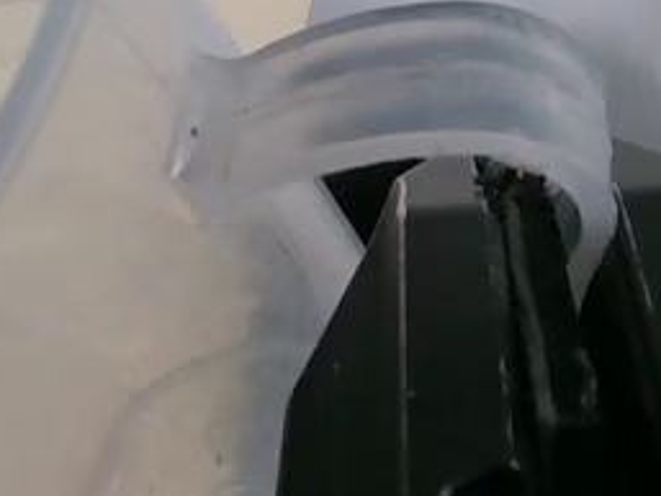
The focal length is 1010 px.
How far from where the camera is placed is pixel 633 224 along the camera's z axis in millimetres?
68

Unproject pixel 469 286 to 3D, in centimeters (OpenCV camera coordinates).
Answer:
(0.9, 0.2, 6.4)

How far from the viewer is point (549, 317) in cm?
6.5

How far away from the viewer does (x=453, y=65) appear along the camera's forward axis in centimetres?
7.3

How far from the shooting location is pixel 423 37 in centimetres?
7.4

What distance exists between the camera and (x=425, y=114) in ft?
0.234

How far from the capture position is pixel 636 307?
6.3cm

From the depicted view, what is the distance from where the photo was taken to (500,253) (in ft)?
0.226

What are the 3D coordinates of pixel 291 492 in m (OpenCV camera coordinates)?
(-0.002, 0.014, 0.061)

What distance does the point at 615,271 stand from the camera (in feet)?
0.220

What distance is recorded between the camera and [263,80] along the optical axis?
0.078 metres

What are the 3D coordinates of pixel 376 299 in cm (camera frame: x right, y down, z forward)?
(0.3, 0.3, 6.5)
